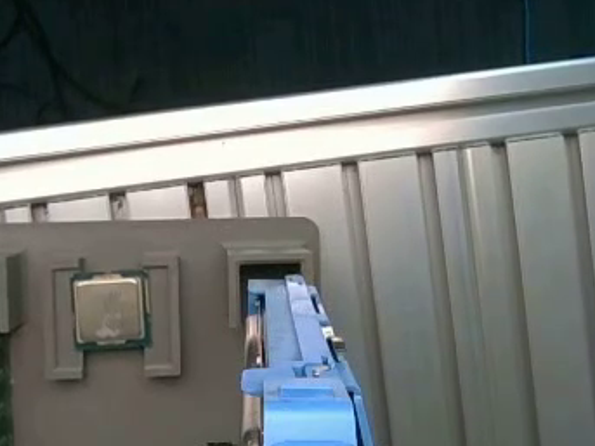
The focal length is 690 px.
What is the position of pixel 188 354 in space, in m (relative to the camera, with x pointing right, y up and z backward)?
(-0.055, -0.066, -0.342)

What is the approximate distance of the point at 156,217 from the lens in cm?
34.6

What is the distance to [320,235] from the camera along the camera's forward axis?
14.04 inches

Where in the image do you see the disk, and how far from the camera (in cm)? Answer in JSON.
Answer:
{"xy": [297, 368], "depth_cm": 14.8}

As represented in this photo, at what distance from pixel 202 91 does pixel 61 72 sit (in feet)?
0.80

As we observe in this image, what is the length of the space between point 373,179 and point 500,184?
0.07m

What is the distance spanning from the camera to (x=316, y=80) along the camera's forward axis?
1221 mm

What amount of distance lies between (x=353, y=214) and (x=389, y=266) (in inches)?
1.31

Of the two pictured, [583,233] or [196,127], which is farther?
[583,233]

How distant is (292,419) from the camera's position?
12.1 centimetres

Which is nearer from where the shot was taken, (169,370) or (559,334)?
(169,370)

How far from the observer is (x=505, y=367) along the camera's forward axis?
1.215ft

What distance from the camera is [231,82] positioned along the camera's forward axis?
1.20 meters

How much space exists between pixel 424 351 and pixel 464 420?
0.04 metres

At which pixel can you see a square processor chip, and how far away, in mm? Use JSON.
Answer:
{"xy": [108, 309], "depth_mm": 326}

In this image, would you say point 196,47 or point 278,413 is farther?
point 196,47

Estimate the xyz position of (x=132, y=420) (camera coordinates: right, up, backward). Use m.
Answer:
(-0.082, -0.099, -0.340)

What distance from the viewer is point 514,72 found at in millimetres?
365

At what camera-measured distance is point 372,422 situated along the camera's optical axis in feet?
1.17
